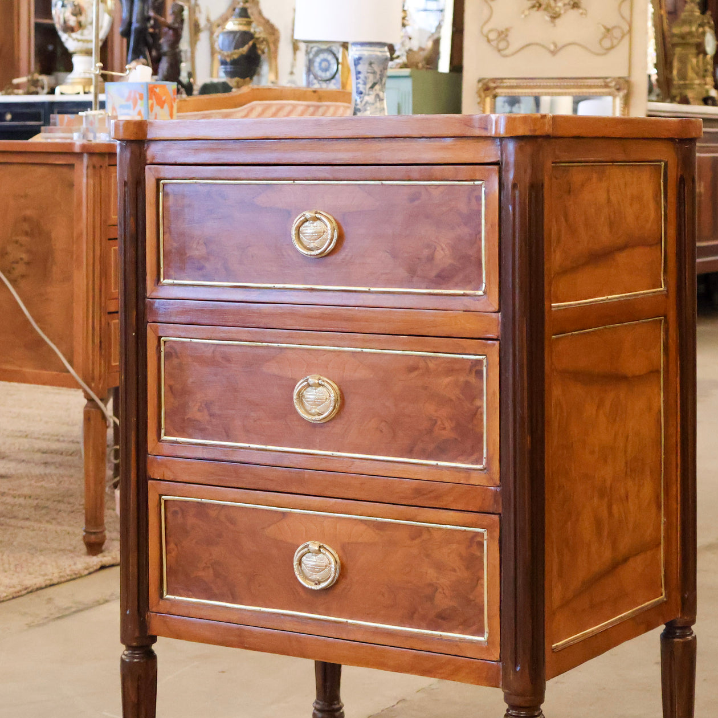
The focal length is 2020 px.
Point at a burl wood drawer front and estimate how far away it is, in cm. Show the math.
Position in the image: (329, 570)
Opposite edges: (150, 542), (497, 592)
Span in the image = √((497 - 150)² + (592 - 542)²) = 351 px
True span ≈ 40.1 cm
Depth = focal length · true span / span in the image = 2020 · 40.1 / 351 = 230.8 cm
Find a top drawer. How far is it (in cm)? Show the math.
Position in the image: (326, 235)
Opposite edges: (149, 228), (496, 240)
Span in the image = √((496 - 149)² + (240 - 228)²) = 347 px
True span ≈ 38.8 cm
Depth = focal length · true span / span in the image = 2020 · 38.8 / 347 = 225.9 cm
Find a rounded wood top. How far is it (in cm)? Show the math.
Position in the image: (408, 126)
Opposite edges: (113, 130), (699, 126)
Span in the image = √((699 - 113)² + (130 - 126)²) = 586 px
True span ≈ 65.0 cm
Depth = focal length · true span / span in the image = 2020 · 65.0 / 586 = 224.1 cm
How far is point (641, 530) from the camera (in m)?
2.42
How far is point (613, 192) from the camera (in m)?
2.30
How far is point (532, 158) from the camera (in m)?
2.14
